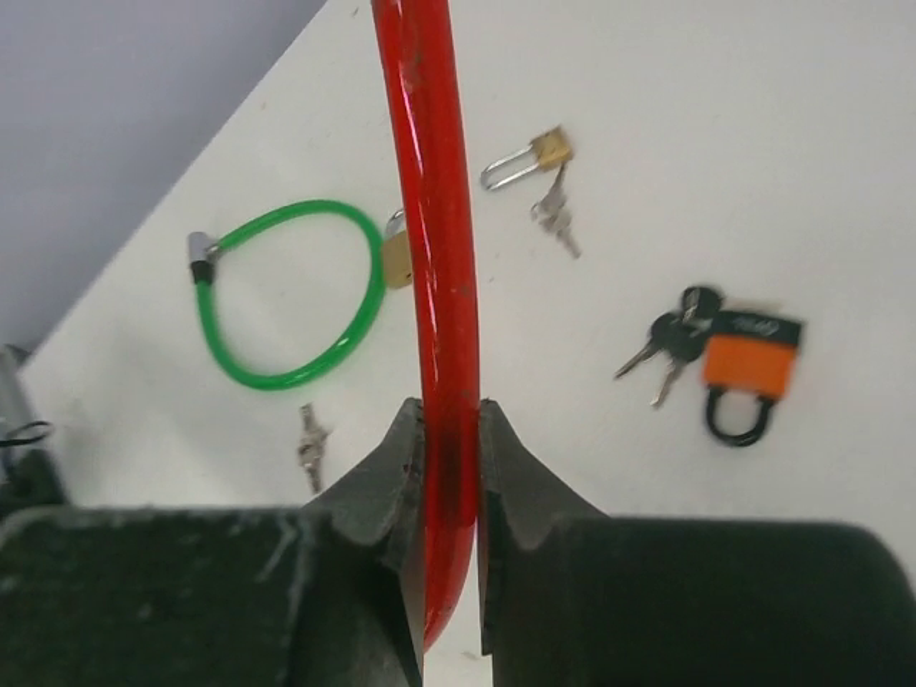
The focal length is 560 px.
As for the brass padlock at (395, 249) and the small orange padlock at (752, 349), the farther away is the brass padlock.
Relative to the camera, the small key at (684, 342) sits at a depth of 32.1 centimeters.
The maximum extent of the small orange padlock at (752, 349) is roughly 7.0 centimeters.
